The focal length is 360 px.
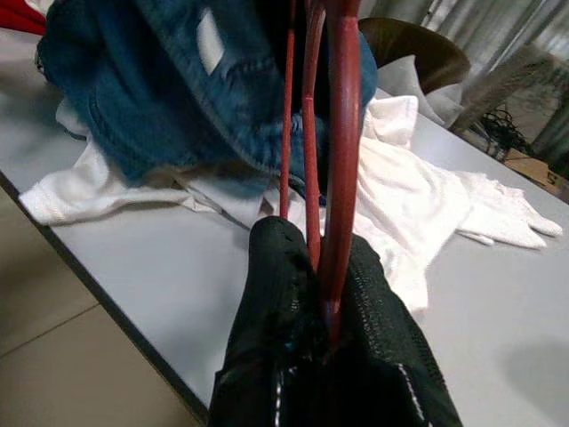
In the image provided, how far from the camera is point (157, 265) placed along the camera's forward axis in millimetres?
244

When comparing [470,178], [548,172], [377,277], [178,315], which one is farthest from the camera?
[548,172]

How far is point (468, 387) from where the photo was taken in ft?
0.859

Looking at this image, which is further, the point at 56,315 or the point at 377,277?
the point at 56,315

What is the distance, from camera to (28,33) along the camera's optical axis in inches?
16.76

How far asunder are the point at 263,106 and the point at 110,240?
0.452 ft

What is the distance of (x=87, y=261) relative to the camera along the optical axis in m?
0.228

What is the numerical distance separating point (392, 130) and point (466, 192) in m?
0.139

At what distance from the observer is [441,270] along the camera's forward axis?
13.95 inches

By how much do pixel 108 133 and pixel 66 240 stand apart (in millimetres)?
75

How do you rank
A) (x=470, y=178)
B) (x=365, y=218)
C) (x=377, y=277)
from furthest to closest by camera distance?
(x=470, y=178), (x=365, y=218), (x=377, y=277)

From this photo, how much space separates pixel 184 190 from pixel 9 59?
0.850 ft

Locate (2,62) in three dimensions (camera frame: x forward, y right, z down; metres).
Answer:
(0.358, -0.283, -0.149)

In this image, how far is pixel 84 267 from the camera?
0.738 ft

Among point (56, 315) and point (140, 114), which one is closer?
point (140, 114)

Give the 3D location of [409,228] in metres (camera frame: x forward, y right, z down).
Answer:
(0.363, 0.127, 0.018)

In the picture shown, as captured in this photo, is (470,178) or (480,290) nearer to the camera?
(480,290)

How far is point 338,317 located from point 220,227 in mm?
234

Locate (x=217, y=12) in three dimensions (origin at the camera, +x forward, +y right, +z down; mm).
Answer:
(180, -34, -100)

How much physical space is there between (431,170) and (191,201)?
335mm

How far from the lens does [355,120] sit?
0.173ft

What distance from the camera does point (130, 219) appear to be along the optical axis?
263mm

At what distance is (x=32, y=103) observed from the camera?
32.5cm
